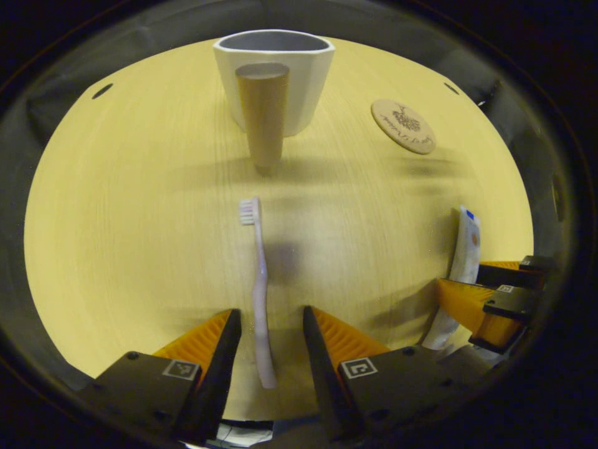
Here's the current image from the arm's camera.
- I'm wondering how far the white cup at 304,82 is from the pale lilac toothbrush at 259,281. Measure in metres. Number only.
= 0.159
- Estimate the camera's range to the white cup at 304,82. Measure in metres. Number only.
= 0.098
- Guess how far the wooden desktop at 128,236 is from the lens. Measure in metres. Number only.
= 0.127
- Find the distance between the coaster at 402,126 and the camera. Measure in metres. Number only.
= 0.196
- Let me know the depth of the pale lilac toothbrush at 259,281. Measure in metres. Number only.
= 0.135
